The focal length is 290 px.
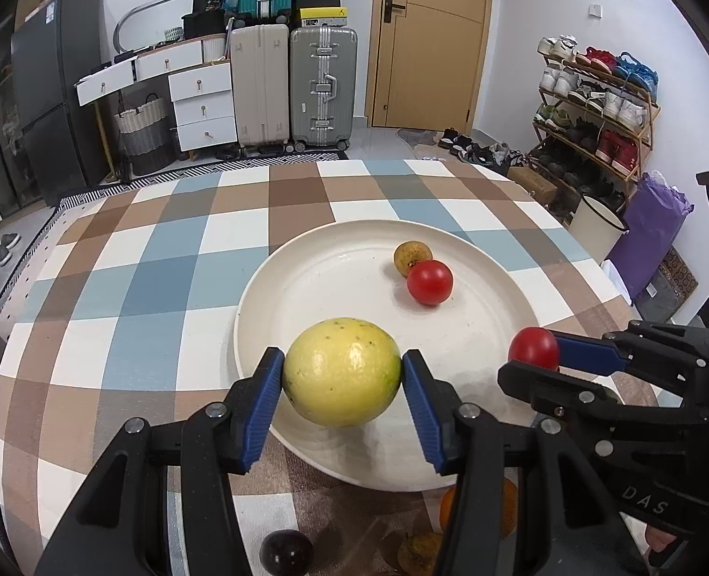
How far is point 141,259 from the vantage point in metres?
0.251

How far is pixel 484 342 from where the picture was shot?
0.208 m

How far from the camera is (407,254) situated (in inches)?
9.33

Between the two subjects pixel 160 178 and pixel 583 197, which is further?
pixel 160 178

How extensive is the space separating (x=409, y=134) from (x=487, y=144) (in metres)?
0.723

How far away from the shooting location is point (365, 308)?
0.230 meters

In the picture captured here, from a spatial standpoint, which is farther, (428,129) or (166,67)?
(428,129)

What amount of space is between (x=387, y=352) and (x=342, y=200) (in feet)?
0.902

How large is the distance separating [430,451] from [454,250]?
218 millimetres

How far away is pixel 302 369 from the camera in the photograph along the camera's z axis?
4.11 inches

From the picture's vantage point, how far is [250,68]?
1213 mm

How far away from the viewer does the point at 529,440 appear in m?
0.064

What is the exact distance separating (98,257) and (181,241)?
4.95 inches

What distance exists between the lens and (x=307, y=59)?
123.2 centimetres

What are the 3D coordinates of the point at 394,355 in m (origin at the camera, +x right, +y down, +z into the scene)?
(0.016, 0.027, 0.114)

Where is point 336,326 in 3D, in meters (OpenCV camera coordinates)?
(-0.007, 0.016, 0.115)

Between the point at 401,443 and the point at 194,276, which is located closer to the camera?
the point at 401,443

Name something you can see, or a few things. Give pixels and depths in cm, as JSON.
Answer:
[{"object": "white plate", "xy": [305, 285], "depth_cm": 24.1}, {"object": "checkered worktop", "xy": [141, 277], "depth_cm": 23.5}, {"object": "brown fruit", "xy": [412, 258], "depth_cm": 23.6}, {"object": "yellow-green fruit", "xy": [342, 373], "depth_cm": 10.1}, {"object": "red tomato", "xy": [532, 346], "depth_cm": 13.4}]
